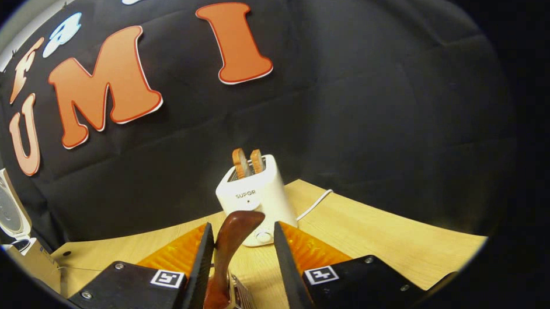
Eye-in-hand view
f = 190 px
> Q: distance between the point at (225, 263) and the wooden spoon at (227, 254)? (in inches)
0.6 inches
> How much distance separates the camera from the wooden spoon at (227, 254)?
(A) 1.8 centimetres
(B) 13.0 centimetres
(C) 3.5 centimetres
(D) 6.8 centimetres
B
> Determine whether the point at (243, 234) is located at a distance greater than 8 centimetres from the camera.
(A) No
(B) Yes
B
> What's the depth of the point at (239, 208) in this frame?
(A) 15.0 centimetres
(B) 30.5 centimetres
B
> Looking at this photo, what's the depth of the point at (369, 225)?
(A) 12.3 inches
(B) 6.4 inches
A
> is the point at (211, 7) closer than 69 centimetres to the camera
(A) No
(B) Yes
B
